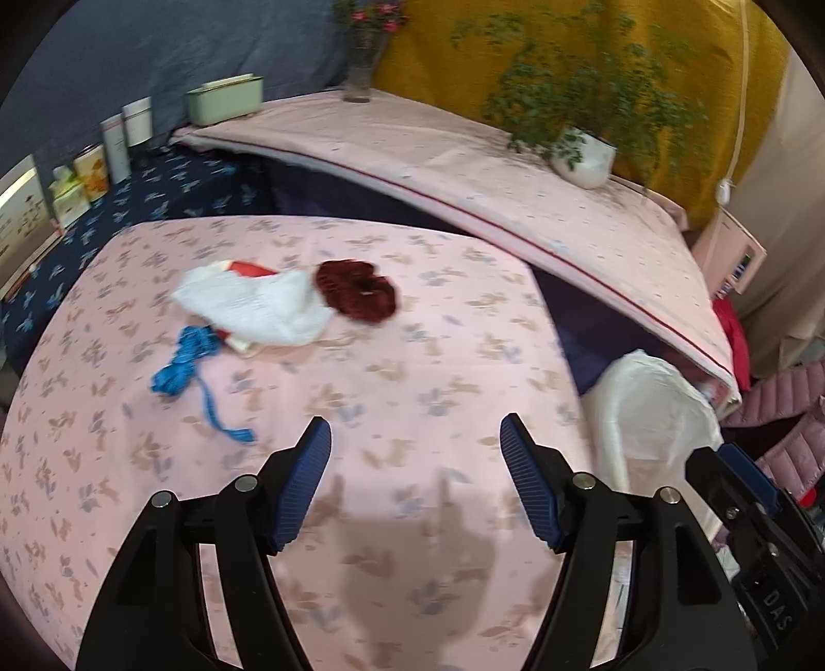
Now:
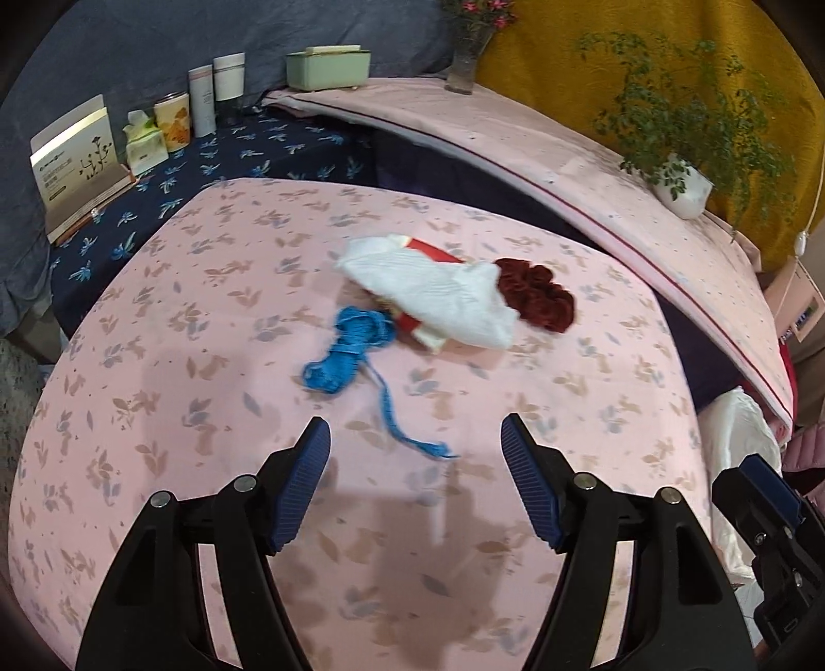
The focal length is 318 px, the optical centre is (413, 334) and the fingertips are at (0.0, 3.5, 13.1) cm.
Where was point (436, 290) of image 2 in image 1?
[236, 303]
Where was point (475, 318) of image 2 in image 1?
[263, 322]
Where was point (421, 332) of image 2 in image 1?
[233, 339]
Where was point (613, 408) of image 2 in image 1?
[440, 390]
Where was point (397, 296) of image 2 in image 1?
[206, 313]
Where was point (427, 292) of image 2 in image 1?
[228, 306]
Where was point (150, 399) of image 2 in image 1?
[70, 416]
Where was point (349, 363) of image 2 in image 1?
[182, 371]
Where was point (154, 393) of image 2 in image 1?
[73, 411]
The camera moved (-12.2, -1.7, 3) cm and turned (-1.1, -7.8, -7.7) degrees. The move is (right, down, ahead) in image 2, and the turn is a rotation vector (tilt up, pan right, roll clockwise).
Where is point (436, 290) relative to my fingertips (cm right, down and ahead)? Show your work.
In image 1: (236, 303)
Lens distortion: too large to triangulate
Depth by eye ≈ 20.6 cm
Right of the camera = (x − centre x) × depth / focal length = (436 − 413) × 20.6 / 318 = 1.5 cm
Down from the camera = (y − centre y) × depth / focal length = (290 − 334) × 20.6 / 318 = -2.9 cm
Offset = (right, down, depth) − fingertips = (1.5, -2.9, 20.6) − (0.0, 3.5, 13.1) = (1.5, -6.4, 7.5) cm
Is that point where the fingertips would close? no
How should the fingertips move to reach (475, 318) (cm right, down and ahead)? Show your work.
In image 1: (263, 322)
Lens distortion: too large to triangulate
Depth by eye ≈ 20.2 cm
Right of the camera = (x − centre x) × depth / focal length = (475 − 413) × 20.2 / 318 = 3.9 cm
Down from the camera = (y − centre y) × depth / focal length = (318 − 334) × 20.2 / 318 = -1.0 cm
Offset = (right, down, depth) − fingertips = (3.9, -1.0, 20.2) − (0.0, 3.5, 13.1) = (3.9, -4.5, 7.1) cm
Is that point where the fingertips would close? no
